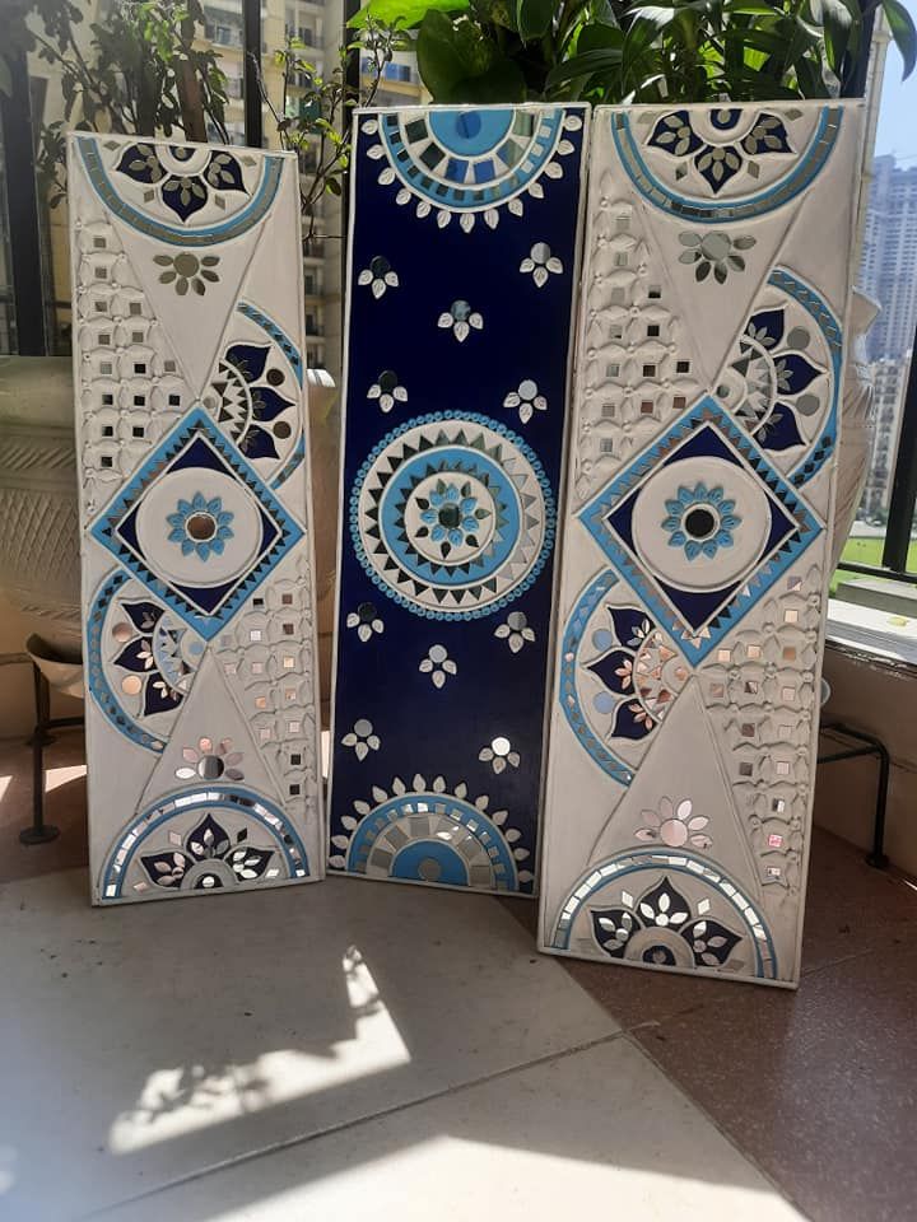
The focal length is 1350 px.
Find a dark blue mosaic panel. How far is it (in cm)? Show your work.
Position in the image: (451, 488)
Edge pixels: (432, 882), (470, 112)
Size in pixels = sqrt((470 - 432)^2 + (882 - 112)^2) = 771 px
Physical size ≈ 91.0 cm
Distance = focal length * physical size / size in pixels = 1350 * 91.0 / 771 = 159.3 cm
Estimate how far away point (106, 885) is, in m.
1.618
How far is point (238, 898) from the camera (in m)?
1.650
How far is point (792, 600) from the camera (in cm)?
146.6
